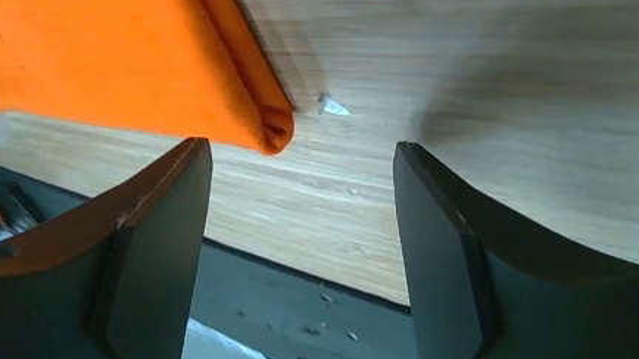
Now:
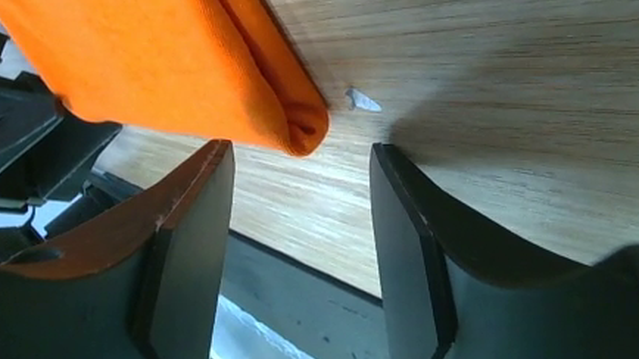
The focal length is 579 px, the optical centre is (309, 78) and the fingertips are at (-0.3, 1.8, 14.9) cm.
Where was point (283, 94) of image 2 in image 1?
[259, 99]
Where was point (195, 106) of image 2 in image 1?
[149, 105]
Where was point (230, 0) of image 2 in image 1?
[217, 15]
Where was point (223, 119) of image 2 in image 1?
[185, 119]
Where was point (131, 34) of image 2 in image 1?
[80, 34]
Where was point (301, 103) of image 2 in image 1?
[273, 107]
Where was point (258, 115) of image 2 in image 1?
[235, 118]
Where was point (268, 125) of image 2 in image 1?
[245, 128]
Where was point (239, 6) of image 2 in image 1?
[224, 20]
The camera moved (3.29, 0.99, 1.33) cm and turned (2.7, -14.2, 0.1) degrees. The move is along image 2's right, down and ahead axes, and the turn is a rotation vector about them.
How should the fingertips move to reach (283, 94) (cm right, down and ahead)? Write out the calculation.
In image 1: (259, 99)
Lens distortion: small
Without the rotation = (259, 99) rotated by (-2.7, 14.2, -0.1) degrees = (404, 127)
Disparity in x = 404 - 283 = 121 px
Pixels from centre = 404 - 309 = 95 px
Depth = (focal length * move right - pixels from centre * move ahead) / disparity = (579 * 3.29 - 95 * 1.33) / 121 = (1904.91 - 126.35) / 121 = 1778.56 / 121 = 14.7 cm
Right of the camera = (x - centre x) * depth / focal length = (283 - 309) * 14.7 / 579 = -0.7 cm
Down from the camera = (y - centre y) * depth / focal length = (94 - 78) * 14.7 / 579 = 0.4 cm
From the fingertips = (right, down, depth) - fingertips = (-0.7, 0.4, 14.7) - (-0.3, 1.8, 14.9) = (-0.4, -1.4, -0.2) cm
Between the fingers? maybe
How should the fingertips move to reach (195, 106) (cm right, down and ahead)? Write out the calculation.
In image 1: (149, 105)
Lens distortion: small
Without the rotation = (149, 105) rotated by (-2.7, 14.2, -0.1) degrees = (296, 131)
Disparity in x = 296 - 195 = 101 px
Pixels from centre = 296 - 309 = -13 px
Depth = (focal length * move right - pixels from centre * move ahead) / disparity = (579 * 3.29 - (-13) * 1.33) / 101 = (1904.91 - (-17.29)) / 101 = 1922.2 / 101 = 19.0 cm
Right of the camera = (x - centre x) * depth / focal length = (195 - 309) * 19.0 / 579 = -3.7 cm
Down from the camera = (y - centre y) * depth / focal length = (106 - 78) * 19.0 / 579 = 0.9 cm
From the fingertips = (right, down, depth) - fingertips = (-3.7, 0.9, 19.0) - (-0.3, 1.8, 14.9) = (-3.4, -0.9, 4.1) cm
Between the fingers? no
